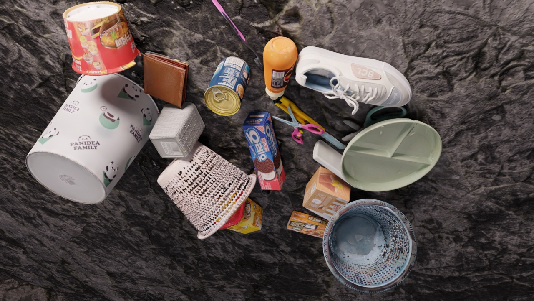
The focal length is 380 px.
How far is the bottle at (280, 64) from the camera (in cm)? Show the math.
Edges: (287, 37), (267, 94)
Real span parallel to the image plane: about 12.3 cm
Span in pixels = sqrt((287 - 267)^2 + (94 - 37)^2) = 60 px
Distance = focal length * real span / span in pixels = 380 * 12.3 / 60 = 77.9 cm
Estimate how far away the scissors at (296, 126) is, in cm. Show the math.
Edges: (272, 117), (324, 132)
Real span parallel to the image plane: about 12.7 cm
Span in pixels = sqrt((324 - 272)^2 + (132 - 117)^2) = 54 px
Distance = focal length * real span / span in pixels = 380 * 12.7 / 54 = 89.4 cm
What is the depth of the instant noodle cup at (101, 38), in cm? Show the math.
Edges: (93, 1), (107, 74)
Real span parallel to the image plane: about 14.9 cm
Span in pixels = sqrt((107 - 93)^2 + (74 - 1)^2) = 74 px
Distance = focal length * real span / span in pixels = 380 * 14.9 / 74 = 76.5 cm
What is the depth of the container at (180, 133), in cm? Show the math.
Edges: (151, 129), (203, 129)
Real span parallel to the image plane: about 12.8 cm
Span in pixels = 203 - 151 = 52 px
Distance = focal length * real span / span in pixels = 380 * 12.8 / 52 = 93.5 cm
